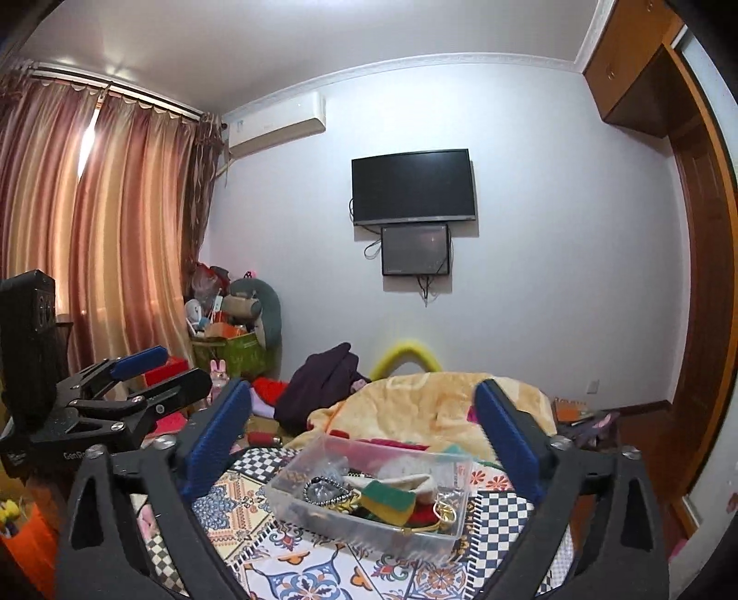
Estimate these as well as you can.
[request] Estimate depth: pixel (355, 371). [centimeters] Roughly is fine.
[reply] Approx. 116cm
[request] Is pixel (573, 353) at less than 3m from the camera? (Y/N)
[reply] Y
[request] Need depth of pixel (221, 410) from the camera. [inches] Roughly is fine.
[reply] Approx. 4in
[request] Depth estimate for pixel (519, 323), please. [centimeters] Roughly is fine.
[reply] Approx. 149cm
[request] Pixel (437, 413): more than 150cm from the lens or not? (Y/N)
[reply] N
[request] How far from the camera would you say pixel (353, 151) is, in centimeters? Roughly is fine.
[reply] Approx. 170cm
